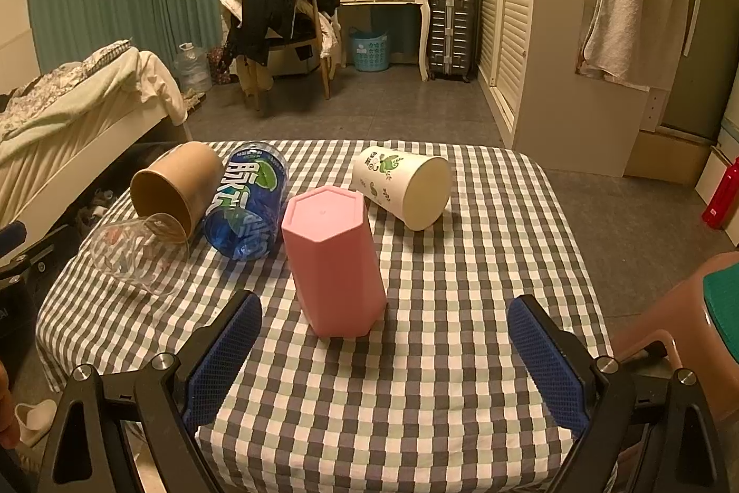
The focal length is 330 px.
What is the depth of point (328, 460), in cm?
15.1
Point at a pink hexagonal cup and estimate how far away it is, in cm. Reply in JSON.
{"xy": [332, 255], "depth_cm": 18.0}
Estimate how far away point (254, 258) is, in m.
0.280
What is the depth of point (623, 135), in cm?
114.9
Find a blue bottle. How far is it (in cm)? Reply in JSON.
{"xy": [243, 212], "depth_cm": 24.7}
